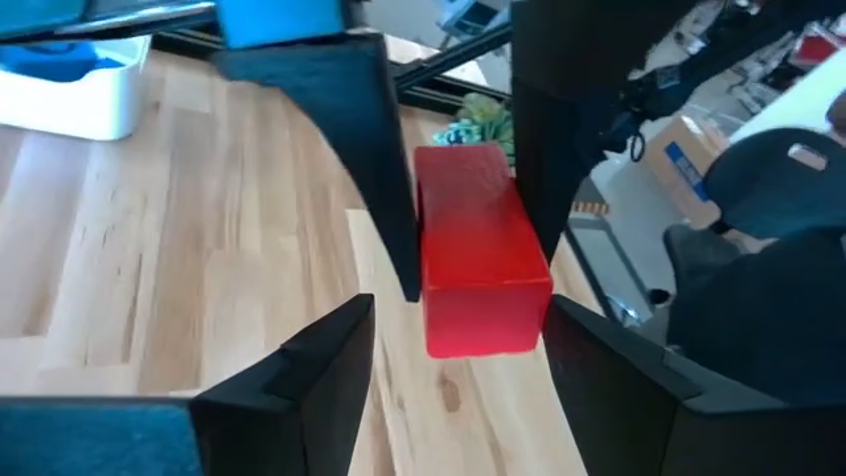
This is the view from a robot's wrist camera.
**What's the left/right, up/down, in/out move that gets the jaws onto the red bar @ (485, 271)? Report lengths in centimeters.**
right: 0.4 cm / up: 1.5 cm / back: 0.5 cm

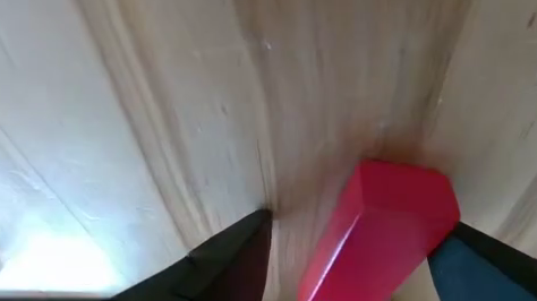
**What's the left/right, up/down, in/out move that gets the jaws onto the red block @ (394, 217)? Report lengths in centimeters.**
right: 0.7 cm / up: 1.5 cm / back: 2.0 cm

